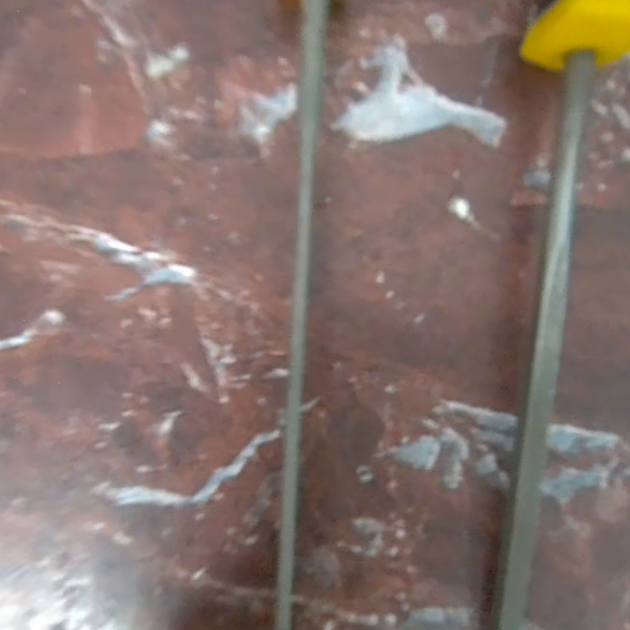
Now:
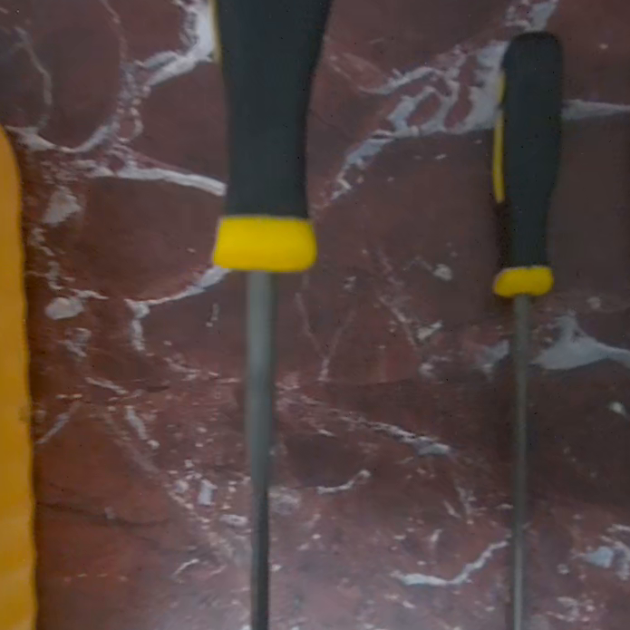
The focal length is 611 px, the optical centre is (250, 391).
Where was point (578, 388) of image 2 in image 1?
[404, 174]
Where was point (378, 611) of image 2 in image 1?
[72, 551]
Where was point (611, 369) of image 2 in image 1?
[456, 142]
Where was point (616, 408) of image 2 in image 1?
[460, 209]
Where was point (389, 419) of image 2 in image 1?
[94, 220]
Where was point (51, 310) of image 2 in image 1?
out of view
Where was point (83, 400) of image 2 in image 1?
out of view
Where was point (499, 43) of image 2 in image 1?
out of view
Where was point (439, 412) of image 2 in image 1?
[178, 211]
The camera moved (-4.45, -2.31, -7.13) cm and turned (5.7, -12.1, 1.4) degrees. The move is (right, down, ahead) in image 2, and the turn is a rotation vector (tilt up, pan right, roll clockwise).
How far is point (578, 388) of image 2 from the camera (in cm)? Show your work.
Same point in image 1: (404, 174)
Lens distortion: small, but non-square pixels can throw off triangulation
Estimated depth ≈ 16.5 cm
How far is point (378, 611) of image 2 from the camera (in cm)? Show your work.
Same point in image 1: (72, 551)
Lens distortion: small, but non-square pixels can throw off triangulation
Estimated depth ≈ 17.7 cm
